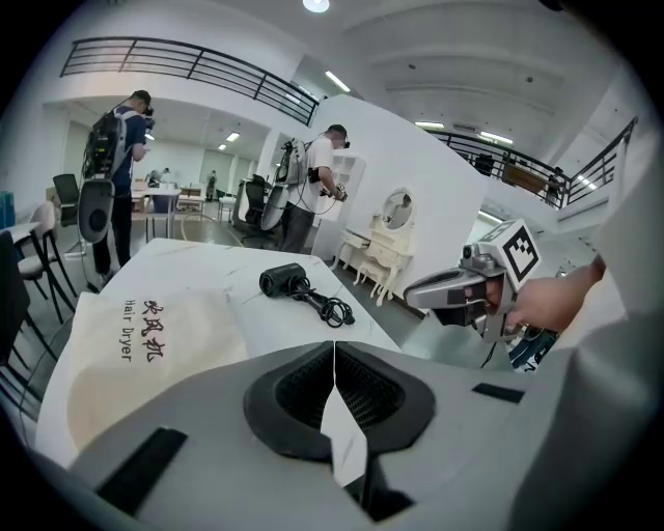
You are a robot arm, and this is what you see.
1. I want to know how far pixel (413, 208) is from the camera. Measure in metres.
2.04 m
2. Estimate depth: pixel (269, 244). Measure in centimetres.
273 cm
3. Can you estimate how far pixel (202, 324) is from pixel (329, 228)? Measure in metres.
2.55 m
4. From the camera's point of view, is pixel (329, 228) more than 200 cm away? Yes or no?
yes
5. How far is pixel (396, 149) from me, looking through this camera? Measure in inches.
83 in
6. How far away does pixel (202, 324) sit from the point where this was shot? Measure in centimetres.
18 cm
